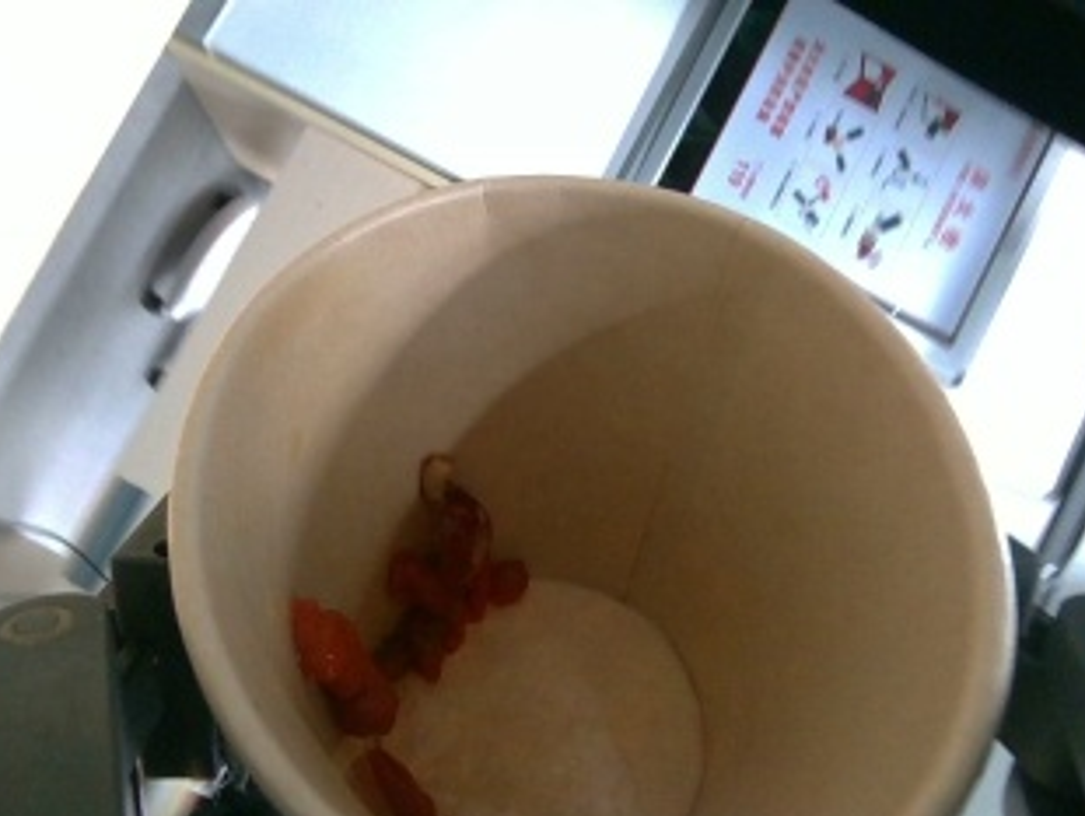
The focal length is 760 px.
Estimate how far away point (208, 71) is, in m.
1.470
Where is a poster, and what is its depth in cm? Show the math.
Location: (873, 155)
Endpoints: (747, 87), (999, 238)
Apparent size = sqrt((999 - 747)^2 + (238 - 87)^2) = 294 px
Actual size ≈ 58.0 cm
Distance = focal length * actual size / apparent size = 760 * 58.0 / 294 = 149.9 cm
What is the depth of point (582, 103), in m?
1.462
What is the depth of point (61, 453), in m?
1.802
